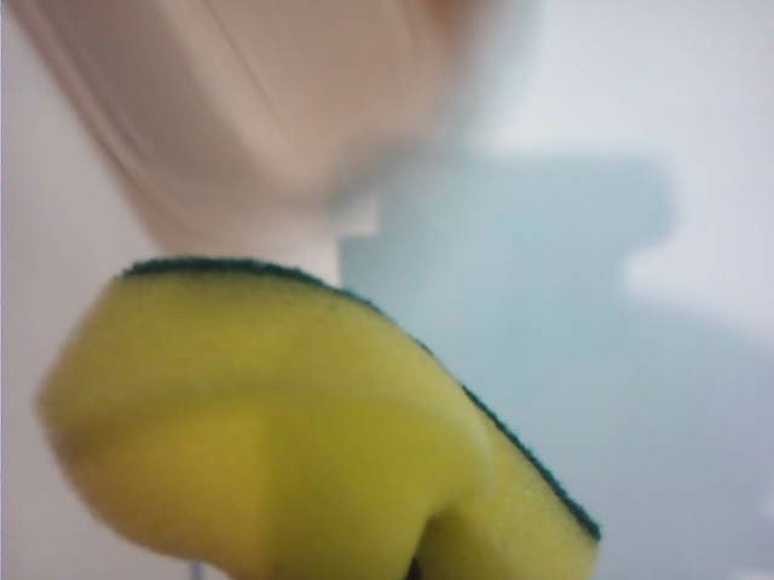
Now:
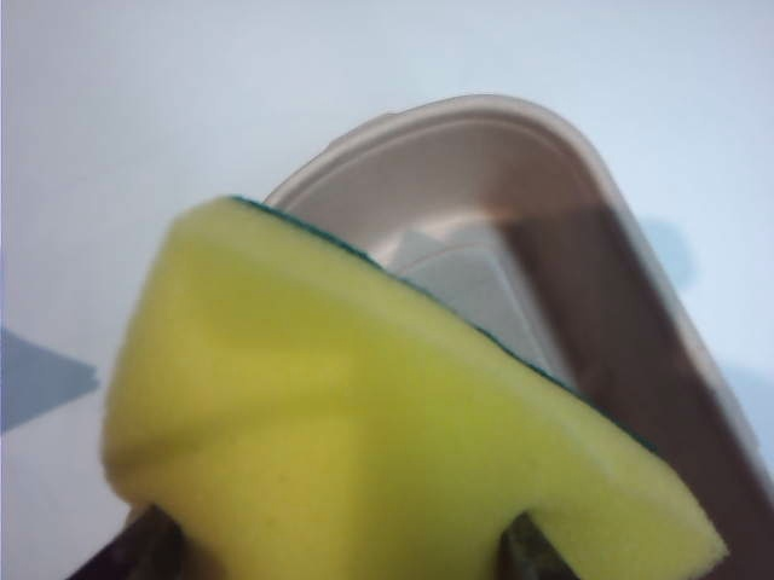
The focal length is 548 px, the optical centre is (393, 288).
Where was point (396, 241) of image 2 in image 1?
out of view
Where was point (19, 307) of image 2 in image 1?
out of view
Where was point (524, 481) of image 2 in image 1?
moved
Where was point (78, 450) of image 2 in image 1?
out of view
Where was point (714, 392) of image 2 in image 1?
out of view
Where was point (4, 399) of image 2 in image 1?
out of view
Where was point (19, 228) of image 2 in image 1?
out of view
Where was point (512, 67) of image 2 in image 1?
out of view
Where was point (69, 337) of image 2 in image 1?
out of view
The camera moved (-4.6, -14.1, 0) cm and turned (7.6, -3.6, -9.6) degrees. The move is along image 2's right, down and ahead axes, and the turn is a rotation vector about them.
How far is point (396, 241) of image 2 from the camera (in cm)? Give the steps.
Same point in image 1: out of view, so can't triangulate
Depth by eye ~ 20.7 cm
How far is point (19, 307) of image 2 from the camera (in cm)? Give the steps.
Same point in image 1: out of view, so can't triangulate
Depth by eye ~ 24.9 cm
